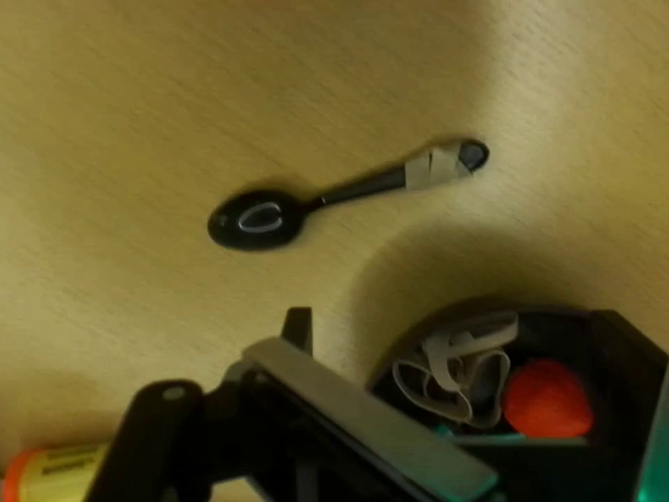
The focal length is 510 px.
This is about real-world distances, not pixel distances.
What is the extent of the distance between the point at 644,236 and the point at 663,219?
0.50 inches

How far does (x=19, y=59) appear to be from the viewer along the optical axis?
261 millimetres

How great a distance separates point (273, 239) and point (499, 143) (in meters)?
0.13

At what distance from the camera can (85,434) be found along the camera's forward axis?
1.126ft

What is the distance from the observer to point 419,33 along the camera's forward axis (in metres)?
0.24

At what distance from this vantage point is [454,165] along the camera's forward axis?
25.4 centimetres

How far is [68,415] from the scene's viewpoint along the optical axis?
339mm

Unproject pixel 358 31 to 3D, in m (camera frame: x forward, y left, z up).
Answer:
(0.244, -0.012, 0.105)

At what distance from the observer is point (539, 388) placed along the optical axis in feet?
0.93

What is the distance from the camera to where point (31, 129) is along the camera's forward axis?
27.3 cm

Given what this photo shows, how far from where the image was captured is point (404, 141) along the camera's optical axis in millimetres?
260

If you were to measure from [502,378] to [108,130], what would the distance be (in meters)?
0.26

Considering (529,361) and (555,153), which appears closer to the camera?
(555,153)

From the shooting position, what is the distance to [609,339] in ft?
0.47

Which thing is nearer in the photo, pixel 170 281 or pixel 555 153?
pixel 555 153

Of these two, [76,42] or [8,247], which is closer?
[76,42]

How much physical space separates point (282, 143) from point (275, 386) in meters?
0.18

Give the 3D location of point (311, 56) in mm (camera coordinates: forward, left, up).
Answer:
(249, 11, 95)

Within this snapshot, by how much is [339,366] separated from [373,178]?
0.12m

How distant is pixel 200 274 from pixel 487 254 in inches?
6.39

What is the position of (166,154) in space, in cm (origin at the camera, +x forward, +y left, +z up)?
(27.2, 8.8, 5.1)
